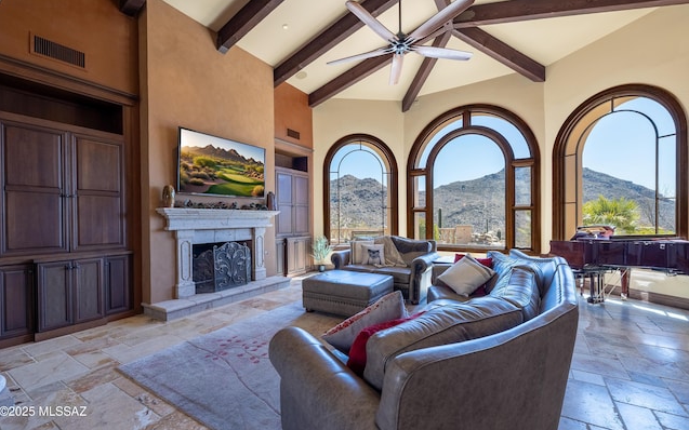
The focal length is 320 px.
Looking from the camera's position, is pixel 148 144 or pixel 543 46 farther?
pixel 543 46

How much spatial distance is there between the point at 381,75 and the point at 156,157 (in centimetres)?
433

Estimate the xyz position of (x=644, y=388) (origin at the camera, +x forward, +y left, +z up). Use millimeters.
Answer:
(2277, -2155, -1248)

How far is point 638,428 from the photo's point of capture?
73.2 inches

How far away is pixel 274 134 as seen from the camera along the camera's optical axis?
19.4 feet

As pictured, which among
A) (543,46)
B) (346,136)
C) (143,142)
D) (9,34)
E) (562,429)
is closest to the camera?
(562,429)

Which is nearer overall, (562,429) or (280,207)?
(562,429)

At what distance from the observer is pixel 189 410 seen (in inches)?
80.2

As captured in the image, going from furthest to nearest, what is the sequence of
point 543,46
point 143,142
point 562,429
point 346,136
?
point 346,136 > point 543,46 > point 143,142 > point 562,429

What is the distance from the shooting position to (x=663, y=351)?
2.86m

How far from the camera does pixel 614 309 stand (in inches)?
161

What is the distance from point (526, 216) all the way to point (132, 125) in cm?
652

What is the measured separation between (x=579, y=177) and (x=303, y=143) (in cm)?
516

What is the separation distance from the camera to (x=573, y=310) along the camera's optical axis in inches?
48.0

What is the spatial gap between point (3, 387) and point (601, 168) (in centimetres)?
764

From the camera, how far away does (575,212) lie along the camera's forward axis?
5.39m

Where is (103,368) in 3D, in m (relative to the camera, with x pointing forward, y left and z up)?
(2.59, 1.99, -1.27)

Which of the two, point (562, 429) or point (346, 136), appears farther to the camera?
point (346, 136)

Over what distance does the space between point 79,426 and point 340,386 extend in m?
1.89

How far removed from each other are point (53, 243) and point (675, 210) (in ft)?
25.0

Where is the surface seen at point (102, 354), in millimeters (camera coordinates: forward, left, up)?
(2863, 2202, -1271)

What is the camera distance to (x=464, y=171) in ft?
21.9

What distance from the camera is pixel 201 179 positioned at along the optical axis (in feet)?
14.5
